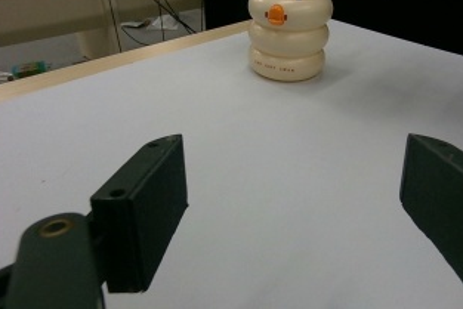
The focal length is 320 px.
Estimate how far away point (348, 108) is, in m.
0.367
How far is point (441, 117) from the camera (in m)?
0.362
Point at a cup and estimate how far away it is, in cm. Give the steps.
Pixel: (287, 31)
Edges: (249, 33), (329, 33)
Size in the image = 329 − 249 = 80 px
Real size ≈ 9.8 cm
Depth = focal length × real size / size in the image = 320 × 9.8 / 80 = 39.2 cm
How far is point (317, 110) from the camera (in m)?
0.361
